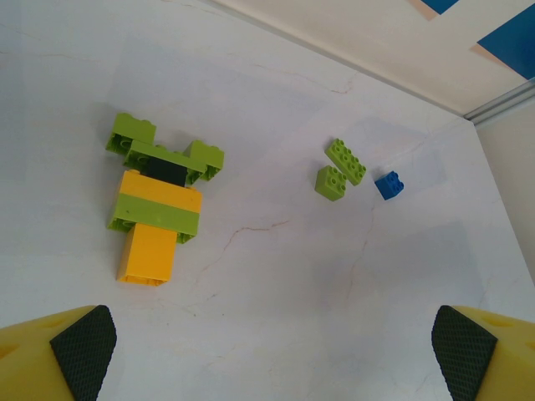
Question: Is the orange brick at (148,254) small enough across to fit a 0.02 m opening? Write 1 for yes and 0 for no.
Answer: 0

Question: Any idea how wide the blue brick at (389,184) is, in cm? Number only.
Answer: 3.4

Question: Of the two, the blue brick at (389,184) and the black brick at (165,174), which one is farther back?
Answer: blue brick

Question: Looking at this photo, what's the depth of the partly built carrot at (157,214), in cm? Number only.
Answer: 24.5

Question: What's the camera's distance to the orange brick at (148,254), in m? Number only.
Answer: 0.233

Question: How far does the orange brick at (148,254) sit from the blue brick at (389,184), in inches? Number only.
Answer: 13.8

